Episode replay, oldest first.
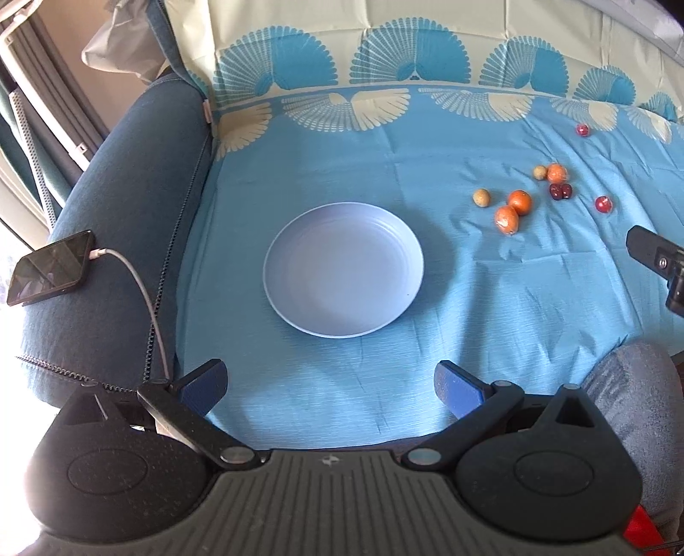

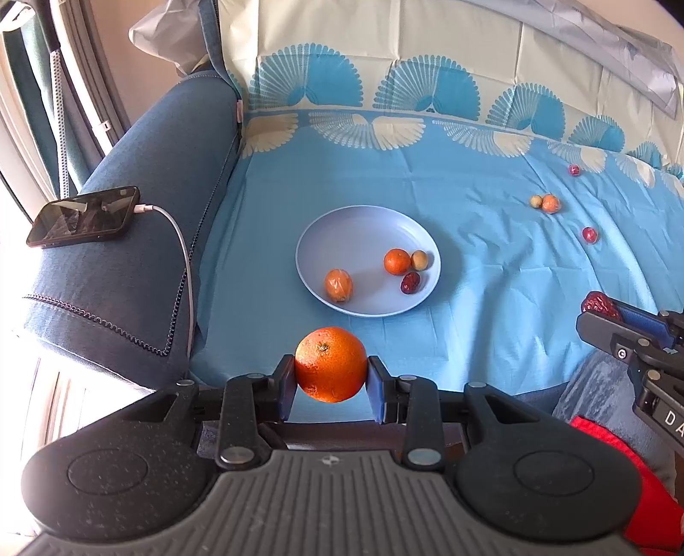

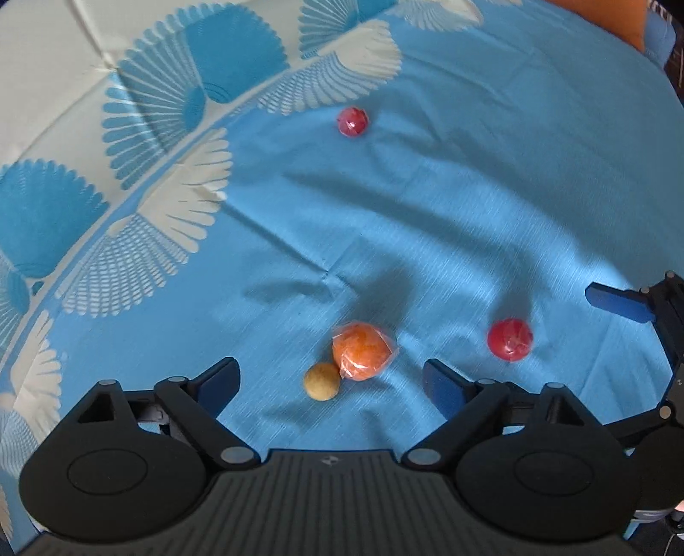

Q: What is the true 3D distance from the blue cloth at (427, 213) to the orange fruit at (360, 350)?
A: My estimate is 4.9 inches.
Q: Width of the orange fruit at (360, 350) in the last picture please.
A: Just about 1.4 inches.
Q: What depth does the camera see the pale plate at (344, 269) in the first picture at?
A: That's 15.7 inches.
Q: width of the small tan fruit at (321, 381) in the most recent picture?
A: Around 0.9 inches, I'd say.
